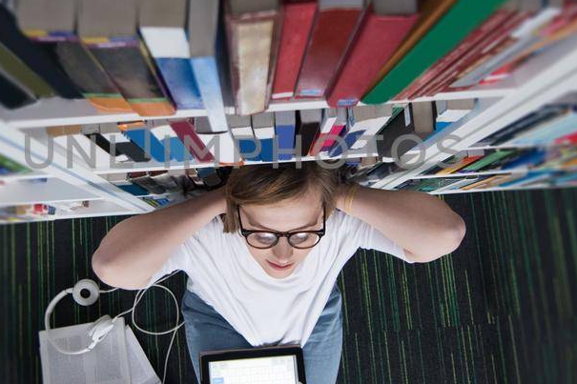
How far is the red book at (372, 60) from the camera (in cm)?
87.6
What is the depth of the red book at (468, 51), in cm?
88.4
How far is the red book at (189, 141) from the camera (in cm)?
132.8
